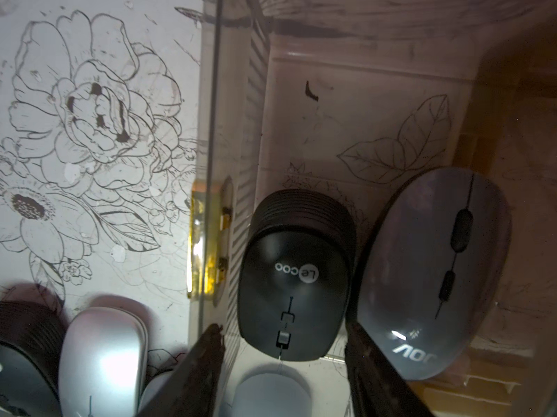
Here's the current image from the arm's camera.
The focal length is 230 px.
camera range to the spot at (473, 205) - 102 mm.
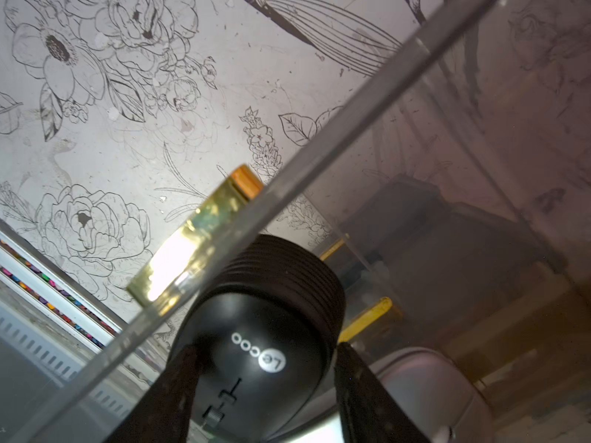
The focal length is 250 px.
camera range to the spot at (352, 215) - 273 mm.
